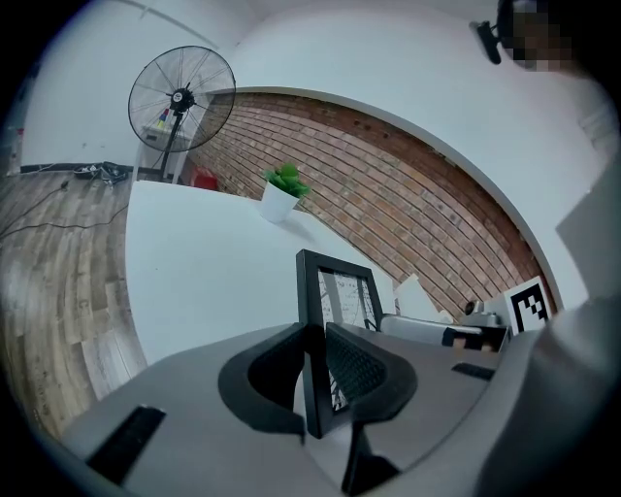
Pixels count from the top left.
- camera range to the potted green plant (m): 0.368
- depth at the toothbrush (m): Not found
